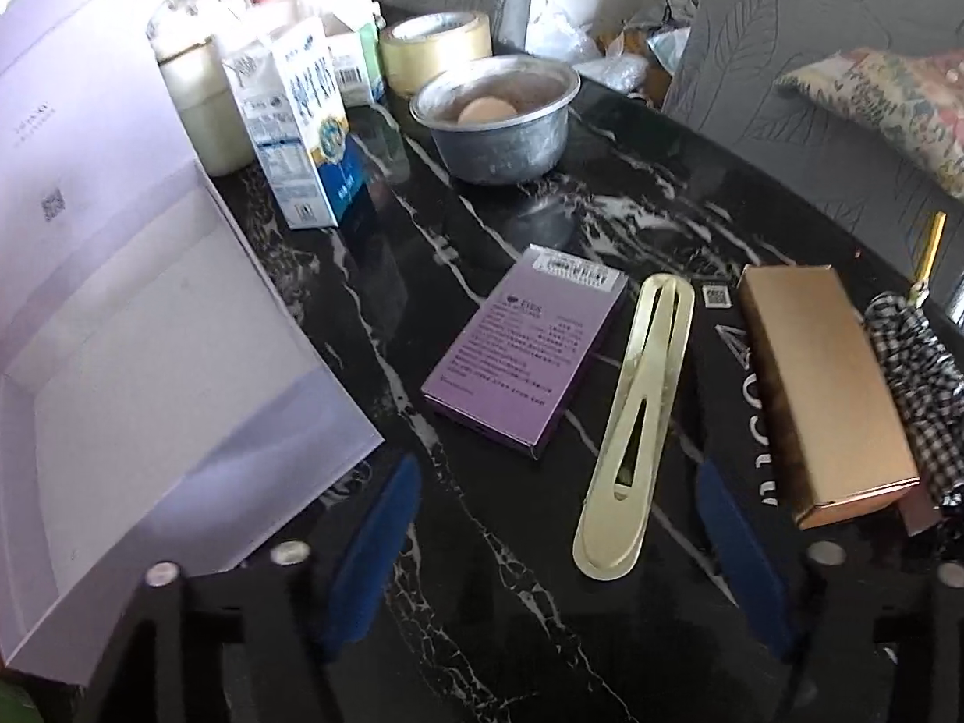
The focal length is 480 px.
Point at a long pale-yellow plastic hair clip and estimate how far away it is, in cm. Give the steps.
Position in the image: (637, 426)
Opposite edges: (608, 421), (666, 435)
Size in pixels = sqrt((666 - 608)^2 + (435 - 421)^2) = 60 px
True size: about 2.1 cm
Distance from the camera = focal length * true size / size in pixels = 480 * 2.1 / 60 = 16.8 cm
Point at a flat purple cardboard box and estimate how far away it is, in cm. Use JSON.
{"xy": [527, 352], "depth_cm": 18.7}
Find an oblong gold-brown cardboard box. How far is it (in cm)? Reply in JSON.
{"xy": [821, 390], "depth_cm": 14.7}
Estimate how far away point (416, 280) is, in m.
0.234
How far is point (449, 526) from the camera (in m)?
0.161
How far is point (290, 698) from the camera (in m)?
0.040
